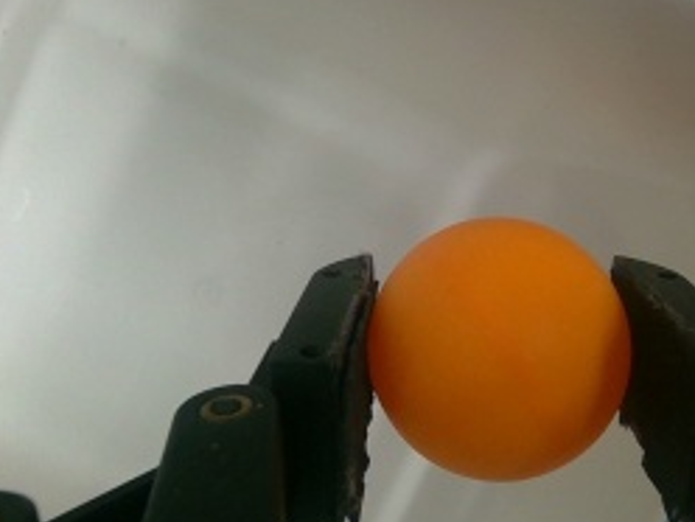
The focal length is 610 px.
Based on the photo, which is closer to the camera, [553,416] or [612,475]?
[553,416]

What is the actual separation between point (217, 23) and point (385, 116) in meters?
0.061

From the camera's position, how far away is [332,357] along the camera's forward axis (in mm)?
75

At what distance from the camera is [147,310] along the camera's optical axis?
21.7 cm

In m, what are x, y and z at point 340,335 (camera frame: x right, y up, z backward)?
(-0.001, -0.010, -0.081)

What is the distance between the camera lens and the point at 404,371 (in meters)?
0.087

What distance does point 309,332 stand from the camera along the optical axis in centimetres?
8.2

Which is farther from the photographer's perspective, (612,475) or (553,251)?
(612,475)

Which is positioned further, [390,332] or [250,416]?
[390,332]

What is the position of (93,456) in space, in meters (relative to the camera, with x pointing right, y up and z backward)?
(-0.087, -0.068, -0.226)

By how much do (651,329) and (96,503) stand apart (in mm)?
73

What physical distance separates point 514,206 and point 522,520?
11.0 cm

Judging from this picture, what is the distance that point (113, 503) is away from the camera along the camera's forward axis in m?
0.069

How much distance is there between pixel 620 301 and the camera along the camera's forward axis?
90 mm

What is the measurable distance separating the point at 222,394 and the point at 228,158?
14.4 cm

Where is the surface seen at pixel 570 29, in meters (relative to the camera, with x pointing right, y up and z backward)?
(0.071, 0.074, -0.187)

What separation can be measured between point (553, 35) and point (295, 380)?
0.160 metres

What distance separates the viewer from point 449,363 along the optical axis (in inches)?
3.29

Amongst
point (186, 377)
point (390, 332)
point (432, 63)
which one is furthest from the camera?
point (186, 377)

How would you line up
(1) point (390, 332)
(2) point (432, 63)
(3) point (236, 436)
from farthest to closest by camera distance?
1. (2) point (432, 63)
2. (1) point (390, 332)
3. (3) point (236, 436)

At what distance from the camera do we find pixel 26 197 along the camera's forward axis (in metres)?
0.219

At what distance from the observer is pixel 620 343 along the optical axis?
0.085m

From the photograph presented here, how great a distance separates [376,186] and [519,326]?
0.403ft
